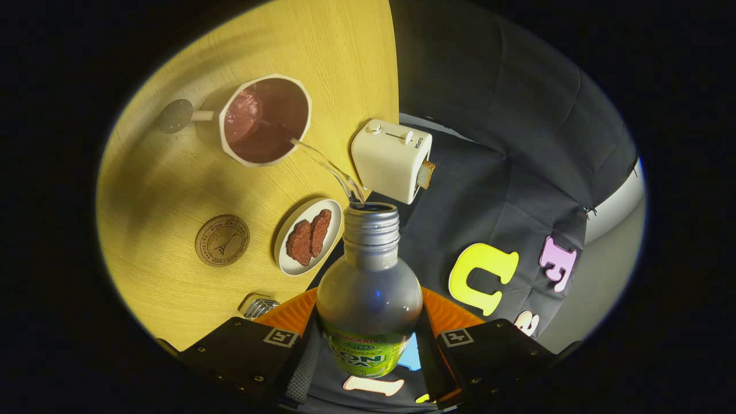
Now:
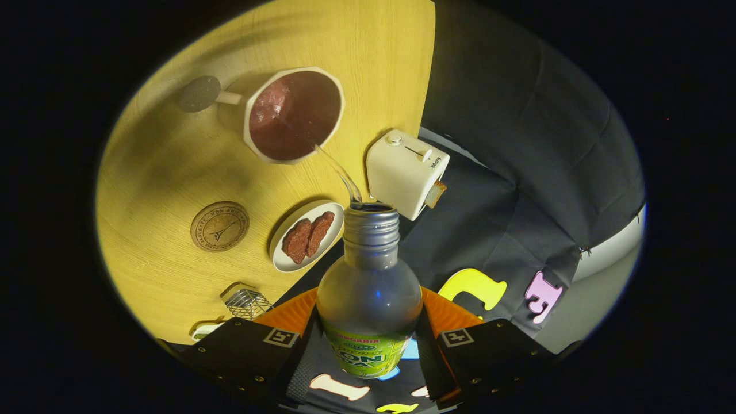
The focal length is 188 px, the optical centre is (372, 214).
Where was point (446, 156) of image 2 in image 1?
[428, 136]
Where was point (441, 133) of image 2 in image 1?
[422, 116]
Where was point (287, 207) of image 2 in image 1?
[283, 211]
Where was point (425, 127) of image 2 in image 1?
[404, 113]
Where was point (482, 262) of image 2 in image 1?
[489, 235]
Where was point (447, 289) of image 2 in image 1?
[459, 268]
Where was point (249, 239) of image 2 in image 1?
[253, 248]
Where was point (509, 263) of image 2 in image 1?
[516, 232]
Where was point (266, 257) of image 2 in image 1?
[273, 264]
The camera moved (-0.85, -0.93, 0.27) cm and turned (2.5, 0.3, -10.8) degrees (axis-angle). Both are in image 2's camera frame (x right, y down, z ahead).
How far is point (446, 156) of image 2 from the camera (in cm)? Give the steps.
Match in image 1: (428, 136)
Lens distortion: too large to triangulate
Depth by eye ≈ 38.2 cm
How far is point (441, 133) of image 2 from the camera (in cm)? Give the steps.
Match in image 1: (422, 116)
Lens distortion: too large to triangulate
Depth by eye ≈ 94.8 cm
